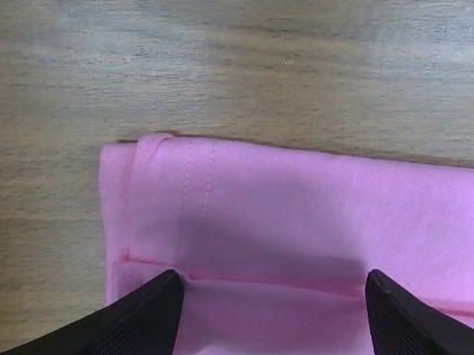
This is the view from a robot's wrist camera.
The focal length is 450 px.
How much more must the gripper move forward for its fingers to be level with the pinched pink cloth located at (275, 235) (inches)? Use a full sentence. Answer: The approach-axis offset between the TCP and the pinched pink cloth located at (275, 235) is 0.5 in.
